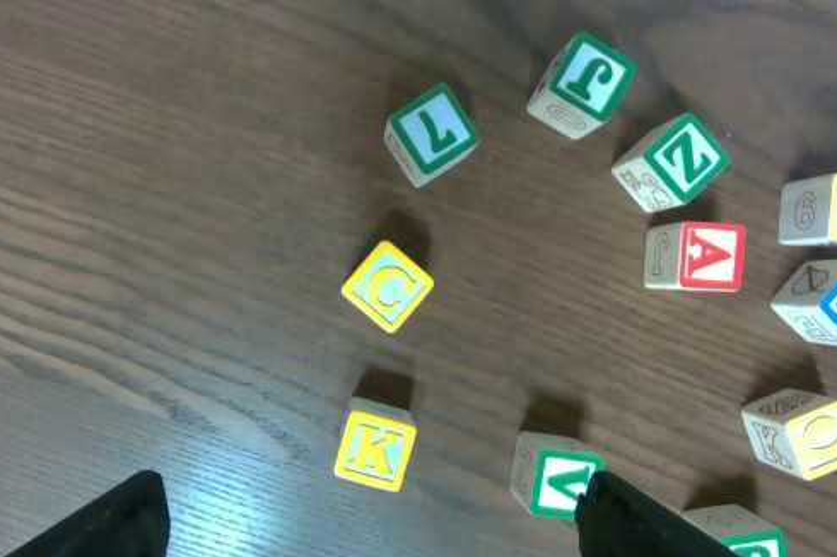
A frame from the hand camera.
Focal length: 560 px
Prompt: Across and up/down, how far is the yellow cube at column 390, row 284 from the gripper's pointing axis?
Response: Right: 0.4 in and down: 0.9 in.

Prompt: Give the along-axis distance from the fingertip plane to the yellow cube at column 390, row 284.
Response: 5.8 in.

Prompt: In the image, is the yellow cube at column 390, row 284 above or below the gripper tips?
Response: Above.

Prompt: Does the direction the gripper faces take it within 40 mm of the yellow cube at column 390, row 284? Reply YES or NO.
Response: YES.

